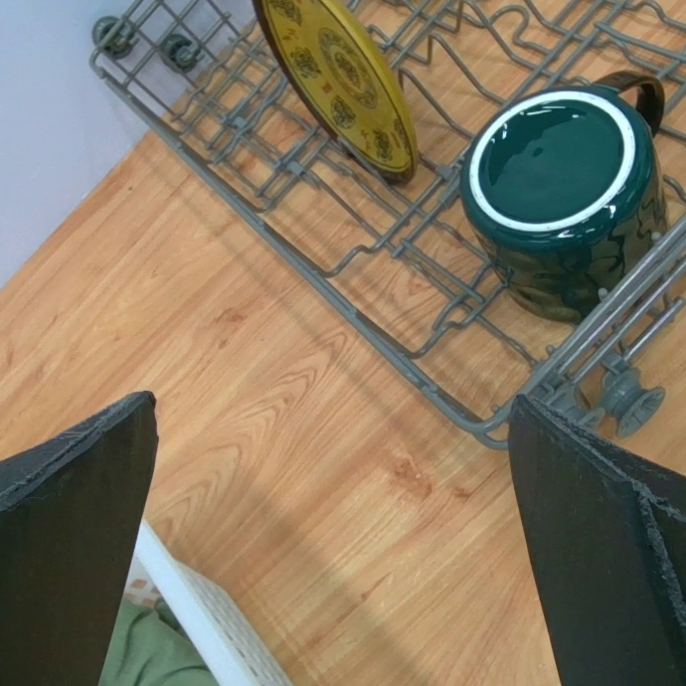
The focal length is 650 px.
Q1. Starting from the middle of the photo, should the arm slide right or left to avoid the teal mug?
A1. left

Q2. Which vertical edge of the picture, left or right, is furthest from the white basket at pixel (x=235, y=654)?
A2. right

